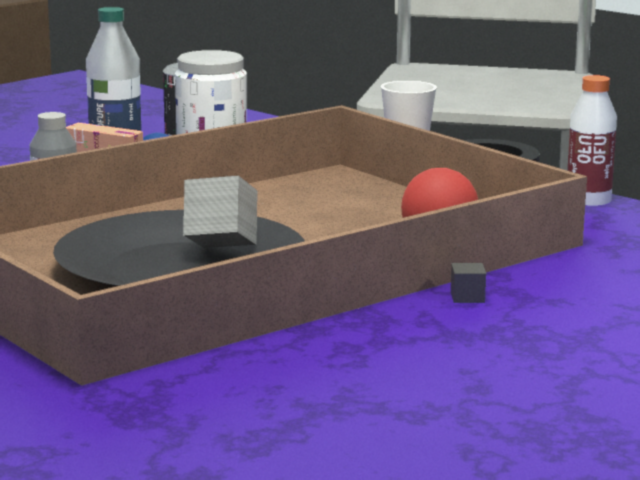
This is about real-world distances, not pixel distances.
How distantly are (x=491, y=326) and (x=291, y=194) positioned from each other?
44.7 cm

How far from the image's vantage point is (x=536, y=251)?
157.8cm

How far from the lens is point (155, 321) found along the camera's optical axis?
1.297m

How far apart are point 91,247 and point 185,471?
0.482 metres

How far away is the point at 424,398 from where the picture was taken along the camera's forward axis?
124.6 centimetres

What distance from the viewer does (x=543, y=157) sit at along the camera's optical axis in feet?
14.356

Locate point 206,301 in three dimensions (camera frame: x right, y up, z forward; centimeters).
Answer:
(-9.7, -5.3, 132.6)

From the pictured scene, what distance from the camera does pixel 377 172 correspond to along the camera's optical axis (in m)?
1.854

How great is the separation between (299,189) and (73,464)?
726 millimetres

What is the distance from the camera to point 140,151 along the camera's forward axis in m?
1.719

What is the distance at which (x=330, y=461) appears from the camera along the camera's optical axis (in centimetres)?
113.7

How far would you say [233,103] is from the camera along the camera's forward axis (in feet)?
6.016

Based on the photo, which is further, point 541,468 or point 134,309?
point 134,309

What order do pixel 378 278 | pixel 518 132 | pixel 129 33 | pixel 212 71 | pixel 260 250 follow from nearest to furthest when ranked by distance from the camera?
pixel 378 278, pixel 260 250, pixel 212 71, pixel 518 132, pixel 129 33

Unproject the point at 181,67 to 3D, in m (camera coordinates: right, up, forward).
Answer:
(-0.164, 0.204, 1.831)

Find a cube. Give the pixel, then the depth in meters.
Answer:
[468,282], 1.449 meters

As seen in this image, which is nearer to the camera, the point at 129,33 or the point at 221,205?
the point at 221,205

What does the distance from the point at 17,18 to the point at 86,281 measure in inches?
64.01
